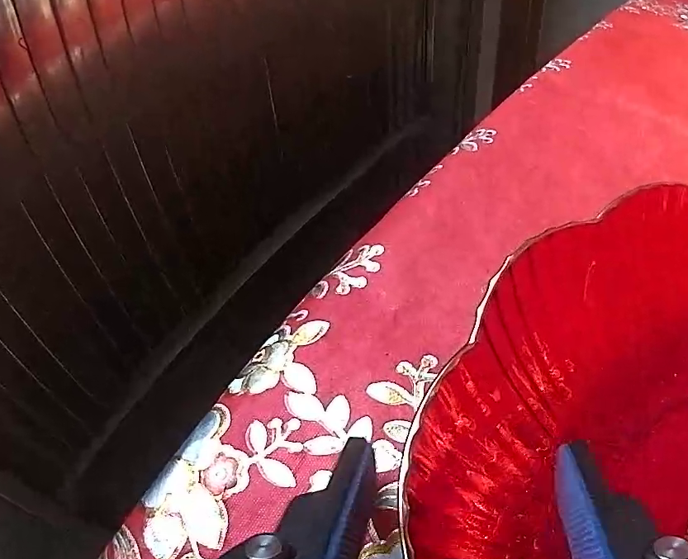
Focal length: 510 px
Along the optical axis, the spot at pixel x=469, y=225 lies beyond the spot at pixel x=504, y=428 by 7.7 centimeters.
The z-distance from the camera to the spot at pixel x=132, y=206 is 34.2 centimeters.
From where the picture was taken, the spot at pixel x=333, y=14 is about 41.6 centimeters away.
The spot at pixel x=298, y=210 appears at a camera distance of 50.4 centimeters.
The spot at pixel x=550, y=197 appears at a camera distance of 19.0 centimeters.
